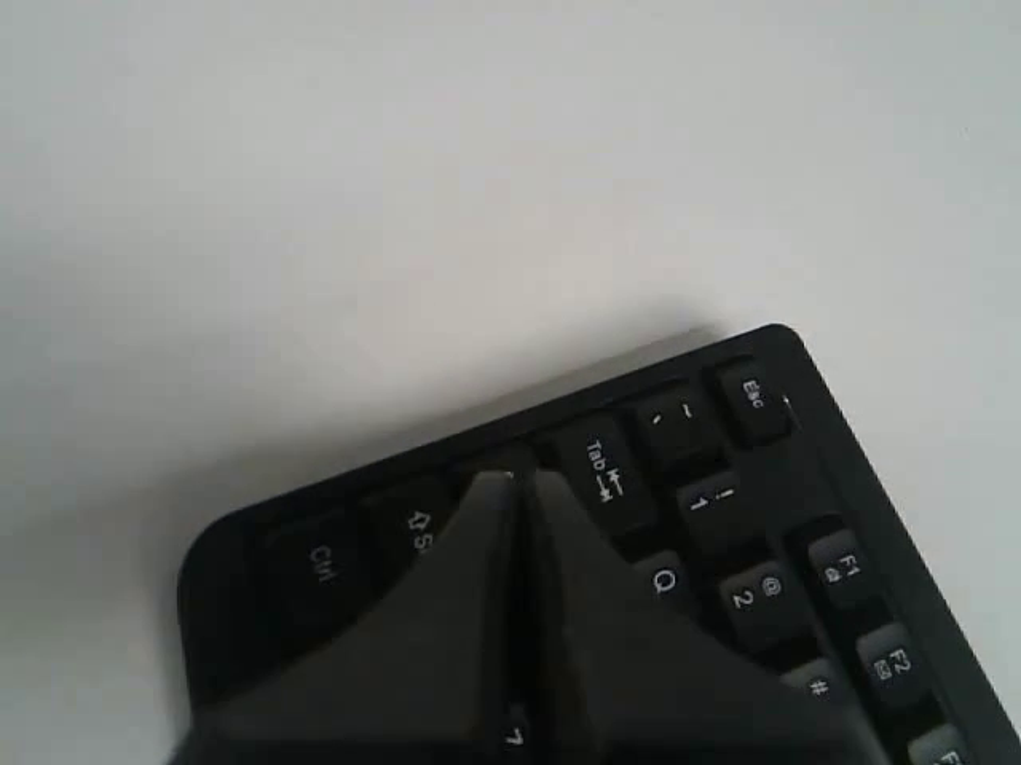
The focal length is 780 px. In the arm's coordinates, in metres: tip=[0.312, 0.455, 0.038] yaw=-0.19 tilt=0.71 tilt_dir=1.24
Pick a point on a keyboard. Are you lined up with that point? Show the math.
Keyboard: at (702, 510)
Going straight down, the gripper lands at: (484, 588)
Gap right in the image ≈ 0.042 m
Gap up in the image ≈ 0.014 m
Image right, in the arm's axes = (cos(yaw), sin(yaw)) = (cos(-0.19), sin(-0.19)) = (0.982, -0.189)
Image up, in the arm's axes = (-sin(yaw), cos(yaw)) = (0.189, 0.982)
Move = gap right * image right + gap up * image up = 0.042 * (0.982, -0.189) + 0.014 * (0.189, 0.982) = (0.044, 0.006) m
New position = tip + move = (0.312, 0.455) + (0.044, 0.006) = (0.356, 0.461) m
Length of the move = sqrt(0.044^2 + 0.006^2) = 0.044 m
Lined up (within 0.02 m)? 0.044 >= 0.02, so no
